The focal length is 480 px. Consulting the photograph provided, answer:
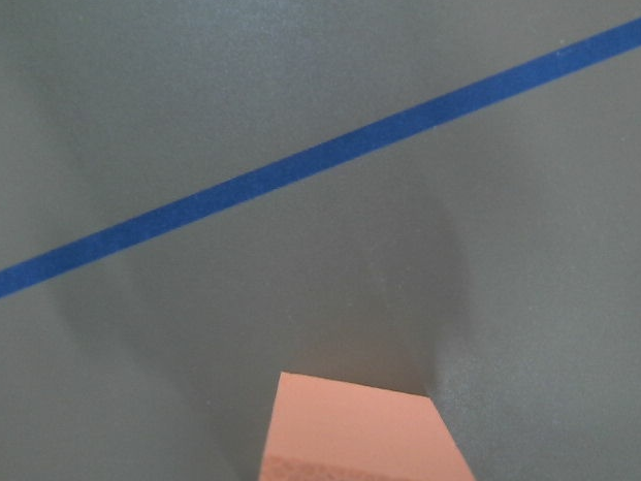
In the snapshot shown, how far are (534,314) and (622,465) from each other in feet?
0.249

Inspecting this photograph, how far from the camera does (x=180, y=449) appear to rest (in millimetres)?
193

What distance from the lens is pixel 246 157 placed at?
0.182 meters

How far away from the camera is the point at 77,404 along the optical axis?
19.1 cm

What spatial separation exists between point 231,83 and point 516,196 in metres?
0.118

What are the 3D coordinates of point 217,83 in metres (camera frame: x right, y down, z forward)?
(-0.039, -0.059, 0.180)

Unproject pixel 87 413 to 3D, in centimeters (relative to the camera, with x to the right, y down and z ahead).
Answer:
(-9.4, 7.0, 19.2)

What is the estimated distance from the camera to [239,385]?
0.626 feet

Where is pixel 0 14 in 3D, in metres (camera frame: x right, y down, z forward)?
(-0.120, -0.084, 0.177)

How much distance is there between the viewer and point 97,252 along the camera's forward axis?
18.5 centimetres

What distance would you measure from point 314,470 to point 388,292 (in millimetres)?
82

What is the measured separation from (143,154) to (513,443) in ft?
0.615

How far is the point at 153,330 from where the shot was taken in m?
0.189

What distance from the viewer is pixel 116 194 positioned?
0.602ft

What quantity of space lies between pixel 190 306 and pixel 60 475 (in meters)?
0.089

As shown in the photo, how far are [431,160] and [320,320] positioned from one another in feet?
0.249

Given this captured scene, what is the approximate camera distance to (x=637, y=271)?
188mm

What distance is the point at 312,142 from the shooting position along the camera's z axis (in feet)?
0.598
